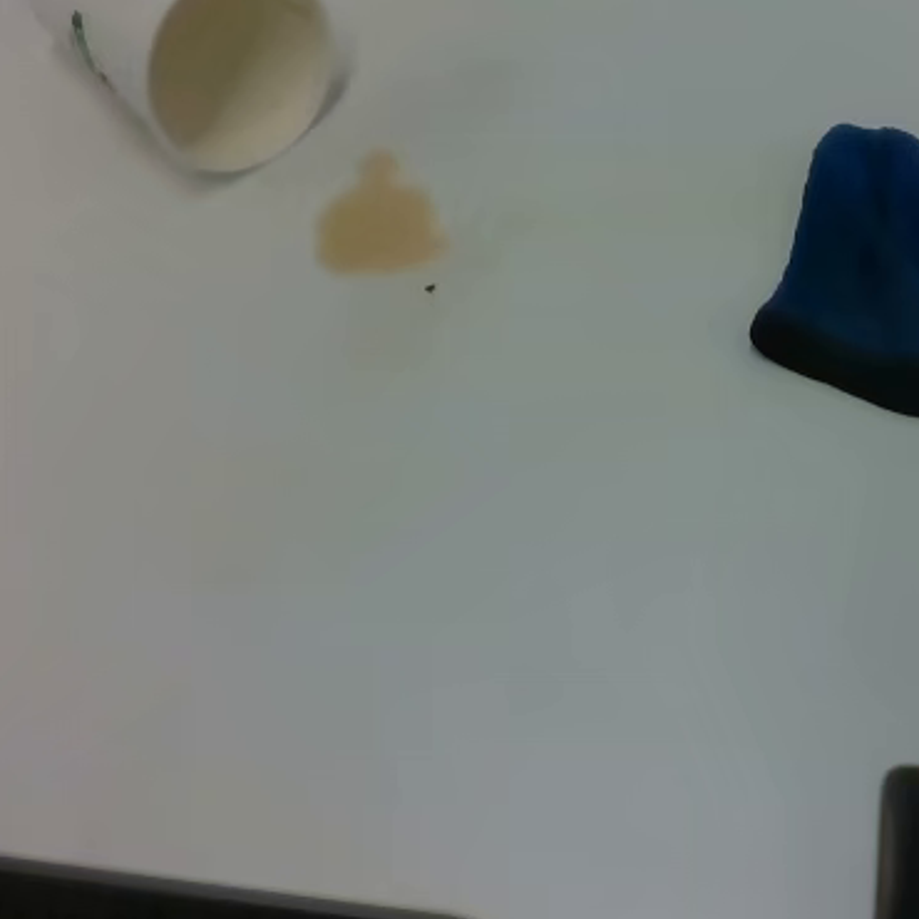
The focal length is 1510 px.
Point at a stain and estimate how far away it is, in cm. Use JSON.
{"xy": [381, 227], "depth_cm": 62.0}
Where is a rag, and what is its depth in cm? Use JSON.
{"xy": [910, 274], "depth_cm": 57.7}
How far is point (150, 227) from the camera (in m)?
0.624
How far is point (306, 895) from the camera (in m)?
0.475
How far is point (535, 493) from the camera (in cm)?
55.0
